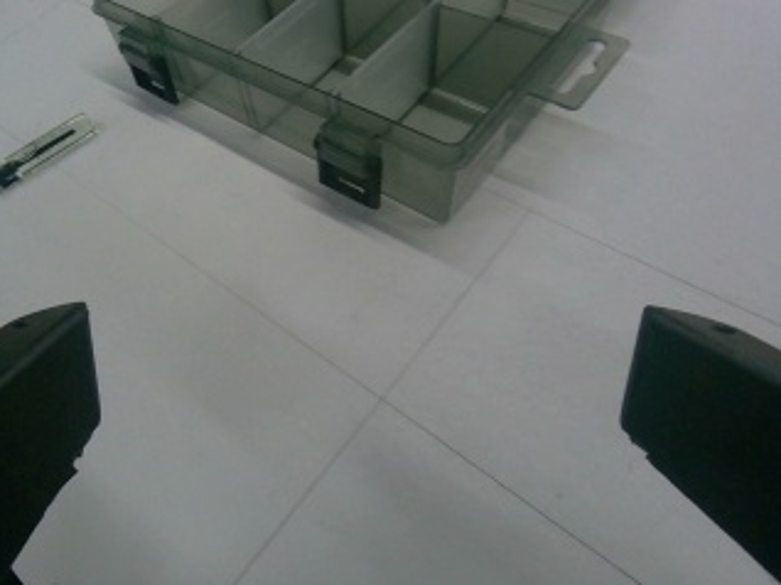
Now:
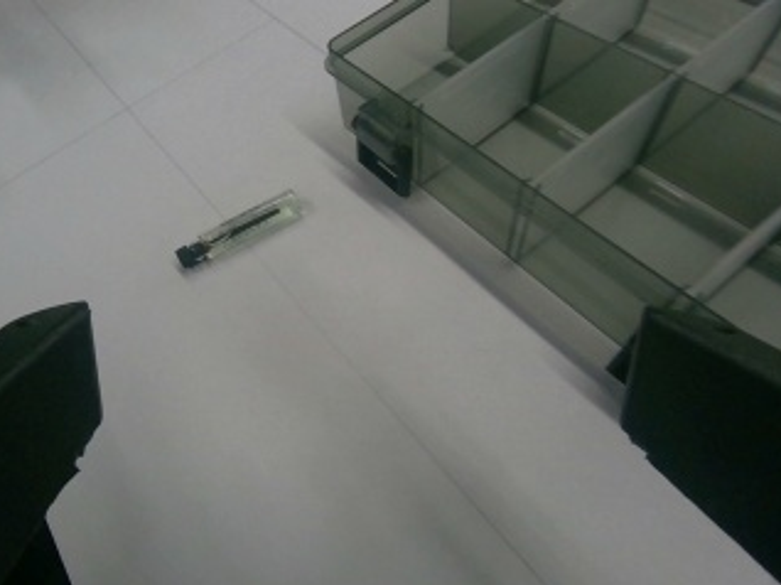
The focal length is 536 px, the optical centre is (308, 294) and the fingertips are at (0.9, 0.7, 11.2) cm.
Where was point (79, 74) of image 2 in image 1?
out of view
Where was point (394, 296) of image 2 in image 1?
[172, 174]
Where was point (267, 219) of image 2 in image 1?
[65, 138]
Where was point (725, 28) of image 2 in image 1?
out of view
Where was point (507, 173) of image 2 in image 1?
[220, 50]
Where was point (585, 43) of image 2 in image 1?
out of view
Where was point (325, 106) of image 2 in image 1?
[111, 53]
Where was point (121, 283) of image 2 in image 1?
out of view
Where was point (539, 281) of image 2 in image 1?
[278, 141]
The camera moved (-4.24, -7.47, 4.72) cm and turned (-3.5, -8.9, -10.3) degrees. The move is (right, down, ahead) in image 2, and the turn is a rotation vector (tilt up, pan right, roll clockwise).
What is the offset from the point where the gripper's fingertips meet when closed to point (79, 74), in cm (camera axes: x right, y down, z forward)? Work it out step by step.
In image 1: out of view, so can't triangulate
Estimated depth ≈ 28.9 cm
Right of the camera = (x − centre x) × depth / focal length = (79 − 308) × 28.9 / 536 = -12.3 cm
Down from the camera = (y − centre y) × depth / focal length = (74 − 294) × 28.9 / 536 = -11.9 cm
Offset = (right, down, depth) − fingertips = (-12.3, -11.9, 28.9) − (0.9, 0.7, 11.2) = (-13.2, -12.6, 17.7) cm
Between the fingers? no
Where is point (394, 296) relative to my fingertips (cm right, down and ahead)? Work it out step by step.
In image 1: (172, 174)
Lens distortion: small
Corrected for the turn = (172, 174) rotated by (3.5, 8.9, 10.3) degrees = (282, 128)
Shift in y = 128 − 296 = -168 px
Pixels from centre = 128 − 294 = -166 px
Depth = (focal length × move down − pixels from centre × move ahead) / shift = (536 × (-7.47) − (-166) × 4.72) / (-168) = (-4003.92 − (-783.52)) / (-168) = -3220.4 / (-168) = 19.2 cm
Right of the camera = (x − centre x) × depth / focal length = (394 − 308) × 19.2 / 536 = 3.1 cm
Down from the camera = (y − centre y) × depth / focal length = (296 − 294) × 19.2 / 536 = 0.1 cm
Offset = (right, down, depth) − fingertips = (3.1, 0.1, 19.2) − (0.9, 0.7, 11.2) = (2.2, -0.6, 8.0) cm
Between the fingers? no
